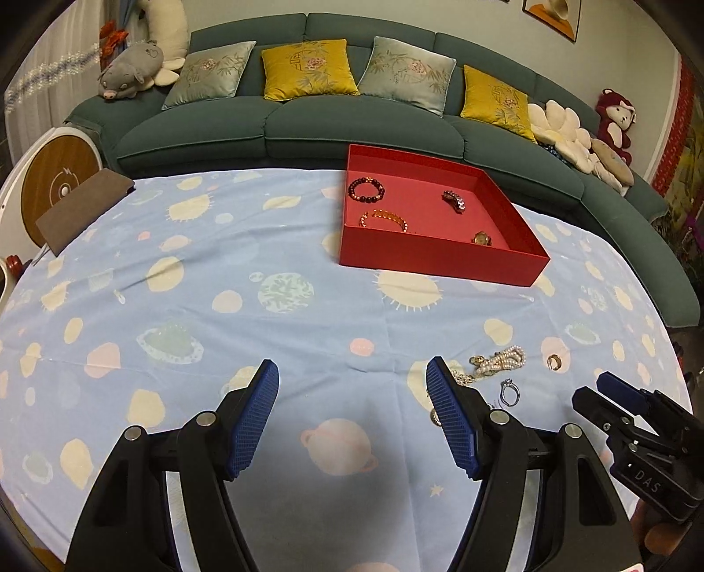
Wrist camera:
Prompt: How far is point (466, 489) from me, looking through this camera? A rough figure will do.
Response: Roughly 14 centimeters.

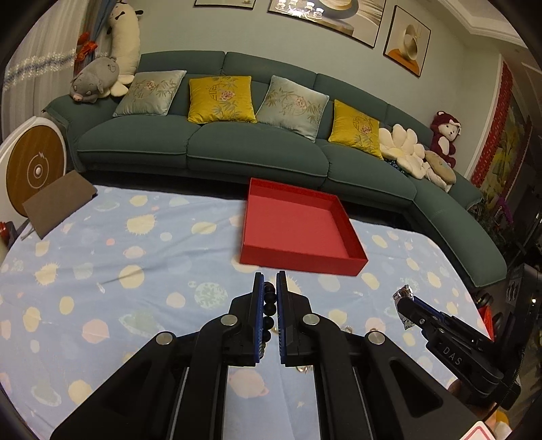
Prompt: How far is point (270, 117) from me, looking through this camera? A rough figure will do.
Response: Roughly 120 centimeters.

